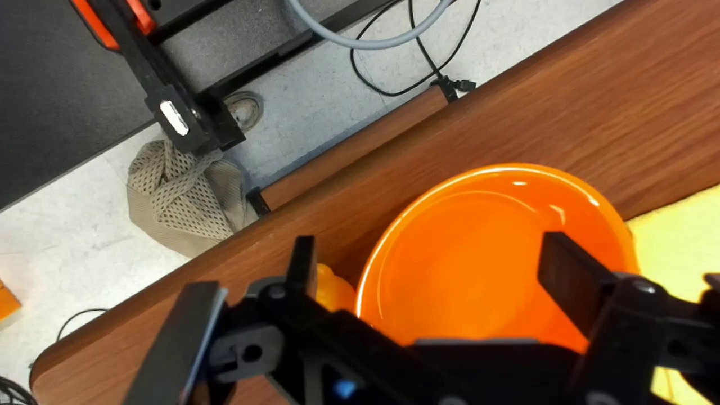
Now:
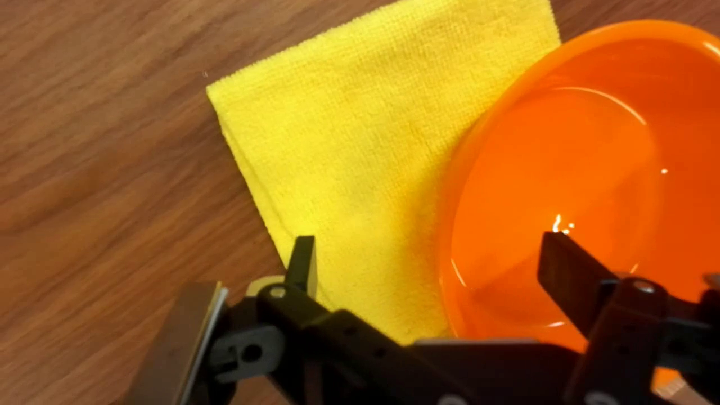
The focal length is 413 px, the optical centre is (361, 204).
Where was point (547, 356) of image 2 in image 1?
on the gripper
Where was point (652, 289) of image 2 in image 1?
on the gripper
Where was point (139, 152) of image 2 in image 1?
hidden
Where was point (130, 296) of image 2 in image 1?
hidden
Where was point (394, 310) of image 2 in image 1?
hidden
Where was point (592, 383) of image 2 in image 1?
on the gripper
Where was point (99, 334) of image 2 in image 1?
hidden
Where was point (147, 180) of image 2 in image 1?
hidden
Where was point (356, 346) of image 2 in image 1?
on the gripper
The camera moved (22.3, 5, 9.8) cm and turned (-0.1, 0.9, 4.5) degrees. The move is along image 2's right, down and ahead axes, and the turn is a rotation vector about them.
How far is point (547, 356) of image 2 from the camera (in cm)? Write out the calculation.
Same point in image 1: it moves with the camera, so can't triangulate
Estimated depth ≈ 9.2 cm
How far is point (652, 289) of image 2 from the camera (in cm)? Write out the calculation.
Same point in image 1: it moves with the camera, so can't triangulate
Estimated depth ≈ 11.5 cm
